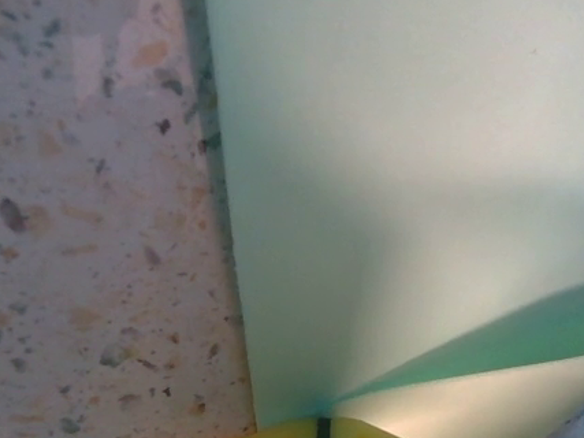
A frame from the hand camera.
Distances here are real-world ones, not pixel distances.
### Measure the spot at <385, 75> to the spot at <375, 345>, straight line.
4.4 centimetres

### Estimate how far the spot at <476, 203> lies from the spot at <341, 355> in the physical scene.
3.3 centimetres

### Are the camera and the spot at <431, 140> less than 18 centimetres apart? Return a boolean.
True

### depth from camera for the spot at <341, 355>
8.5 centimetres

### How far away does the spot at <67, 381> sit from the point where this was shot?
6.6 centimetres

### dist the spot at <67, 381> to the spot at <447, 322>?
6.2 centimetres

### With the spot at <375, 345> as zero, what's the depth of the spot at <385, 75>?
-2.0 centimetres

